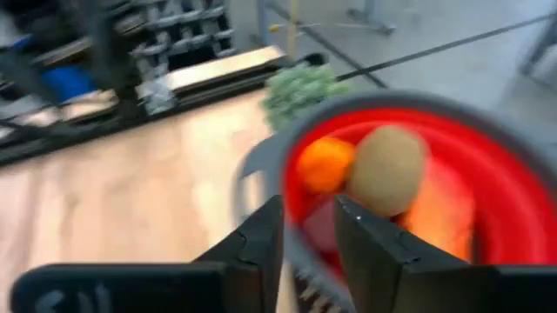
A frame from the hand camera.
> Need depth of the spot at pixel (80,192) from the camera. I need it in inches. Tell me briefly.
Close to 18.5 inches.
> Determine whether the spot at pixel (250,45) is located at a distance greater than 70 inches from the camera.
yes
> Distance from camera: which is greater, the spot at pixel (308,12) or the spot at pixel (110,205)? Answer in a sentence.
The spot at pixel (308,12) is the farther one.
> How far would I have to move to get from the spot at pixel (250,45) to the spot at pixel (305,152) in a straight line? I need it in inches. Tell me briefly.
approx 105.2 inches
> How far is the spot at pixel (260,35) from me, looking through this camera? I need it in inches. Tell me briefly.
Somewhere near 106.2 inches.
> Quick one: how much further out is the spot at pixel (164,154) than the spot at pixel (305,152)? I need it in inches. Tell me briefly.
Just about 11.9 inches.
